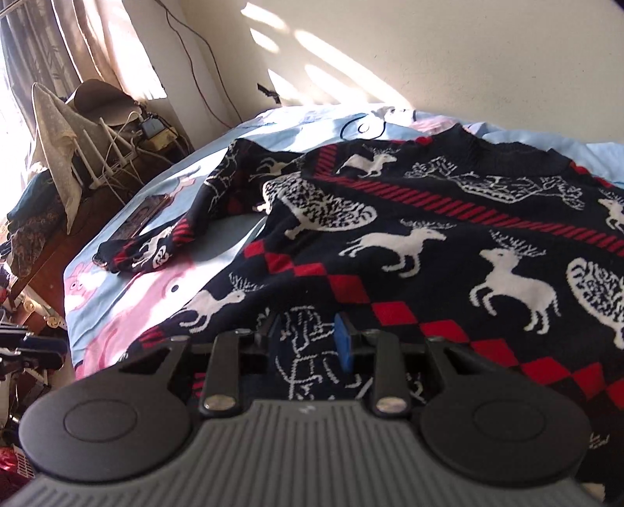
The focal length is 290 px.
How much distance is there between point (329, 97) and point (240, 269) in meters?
0.441

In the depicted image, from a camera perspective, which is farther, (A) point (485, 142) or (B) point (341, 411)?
(A) point (485, 142)

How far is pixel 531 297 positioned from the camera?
138mm

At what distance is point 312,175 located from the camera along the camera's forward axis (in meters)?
0.323

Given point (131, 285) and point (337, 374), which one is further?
point (131, 285)

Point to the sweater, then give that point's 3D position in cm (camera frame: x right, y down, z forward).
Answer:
(410, 234), at (7.9, -1.2, 20.9)

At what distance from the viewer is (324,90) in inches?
20.36

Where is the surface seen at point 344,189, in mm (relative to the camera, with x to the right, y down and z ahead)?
(38, -57, 266)

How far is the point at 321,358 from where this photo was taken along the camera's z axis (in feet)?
0.548

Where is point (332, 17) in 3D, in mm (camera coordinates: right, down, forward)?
(48, -394, 374)

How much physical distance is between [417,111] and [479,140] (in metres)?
0.170

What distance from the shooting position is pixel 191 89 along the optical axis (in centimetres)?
67.3

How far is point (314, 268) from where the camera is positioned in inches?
8.37

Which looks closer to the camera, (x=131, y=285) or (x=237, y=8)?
(x=131, y=285)

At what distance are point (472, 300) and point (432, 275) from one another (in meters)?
0.032

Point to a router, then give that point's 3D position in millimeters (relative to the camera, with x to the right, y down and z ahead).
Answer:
(123, 162), at (-500, -245, 666)

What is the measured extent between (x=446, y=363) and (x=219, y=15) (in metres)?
0.768

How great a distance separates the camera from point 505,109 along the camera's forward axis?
0.303 m

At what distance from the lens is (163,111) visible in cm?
69.9
